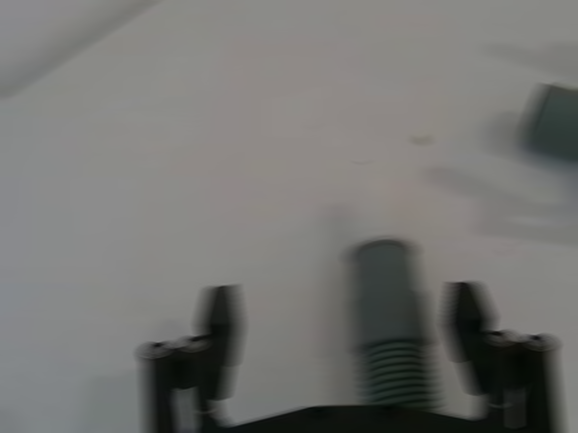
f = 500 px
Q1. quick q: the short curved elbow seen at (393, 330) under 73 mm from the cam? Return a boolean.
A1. False

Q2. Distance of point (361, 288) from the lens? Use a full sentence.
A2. Point (361, 288) has a depth from the camera of 173 mm.

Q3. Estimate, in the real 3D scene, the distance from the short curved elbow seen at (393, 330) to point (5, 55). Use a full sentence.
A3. The short curved elbow seen at (393, 330) and point (5, 55) are 252 mm apart.

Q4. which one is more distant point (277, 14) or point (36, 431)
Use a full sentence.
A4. In terms of distance to the camera, between point (277, 14) and point (36, 431) the larger belongs to point (277, 14).

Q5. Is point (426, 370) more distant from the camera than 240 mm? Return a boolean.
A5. False

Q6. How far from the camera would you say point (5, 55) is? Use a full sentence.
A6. The distance from the camera to point (5, 55) is 280 mm.

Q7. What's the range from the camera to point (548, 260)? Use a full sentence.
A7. In camera coordinates, point (548, 260) has a depth of 194 mm.

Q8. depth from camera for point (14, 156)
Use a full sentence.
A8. Point (14, 156) lies at roughly 248 mm from the camera.

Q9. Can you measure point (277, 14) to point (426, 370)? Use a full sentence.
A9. The distance separating point (277, 14) and point (426, 370) is roughly 212 mm.

